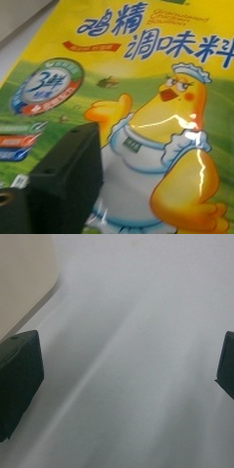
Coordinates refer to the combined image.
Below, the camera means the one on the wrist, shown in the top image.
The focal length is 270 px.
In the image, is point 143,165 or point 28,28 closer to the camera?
point 143,165

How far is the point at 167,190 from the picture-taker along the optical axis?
9.3 cm

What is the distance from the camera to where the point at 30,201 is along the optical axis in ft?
0.22

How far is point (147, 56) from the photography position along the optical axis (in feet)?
0.43

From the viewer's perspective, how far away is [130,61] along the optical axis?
0.14m

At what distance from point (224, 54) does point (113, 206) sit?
83 mm

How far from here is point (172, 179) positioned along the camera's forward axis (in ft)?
0.31

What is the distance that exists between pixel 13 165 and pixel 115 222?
2.17 inches

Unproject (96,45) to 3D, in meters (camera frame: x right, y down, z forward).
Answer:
(-0.011, -0.040, 0.156)

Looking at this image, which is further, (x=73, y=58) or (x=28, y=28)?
(x=28, y=28)

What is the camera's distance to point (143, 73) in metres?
0.13

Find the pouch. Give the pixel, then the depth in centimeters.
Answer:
(150, 102), 11.6 centimeters

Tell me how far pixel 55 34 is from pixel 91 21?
25 mm

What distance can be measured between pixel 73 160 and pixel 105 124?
0.156 feet

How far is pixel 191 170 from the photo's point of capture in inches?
3.69

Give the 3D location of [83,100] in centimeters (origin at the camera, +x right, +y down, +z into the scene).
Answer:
(-1.5, -0.8, 13.4)

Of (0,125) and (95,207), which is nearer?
(95,207)

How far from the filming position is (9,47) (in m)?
0.21
